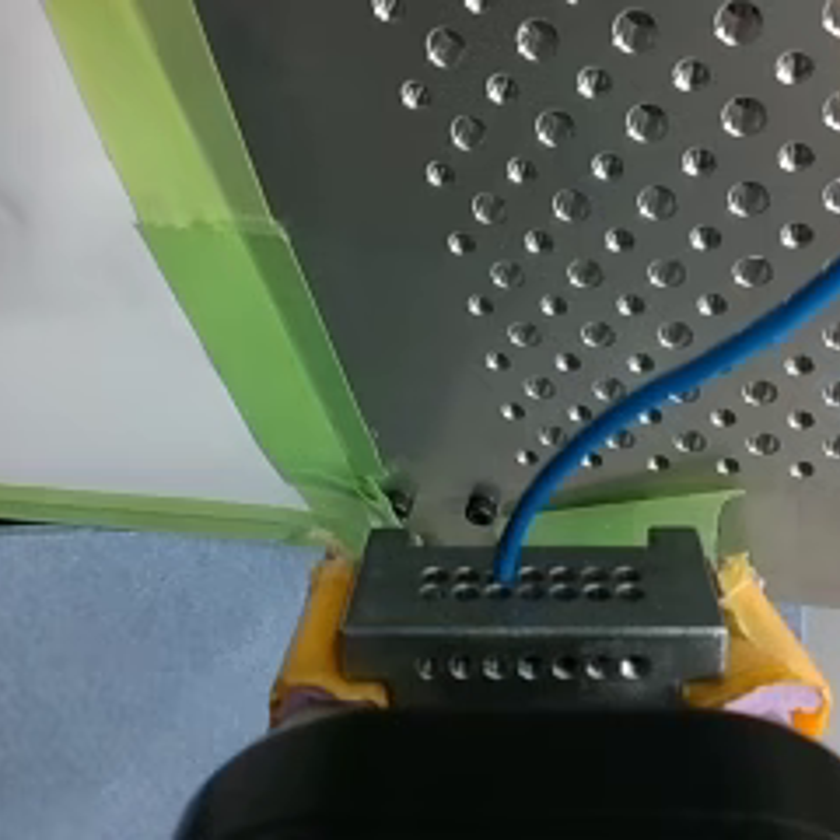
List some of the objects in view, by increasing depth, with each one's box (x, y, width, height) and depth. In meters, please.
1. green tape: [46, 0, 346, 546], 0.251 m
2. green tape: [528, 490, 214, 63], 0.331 m

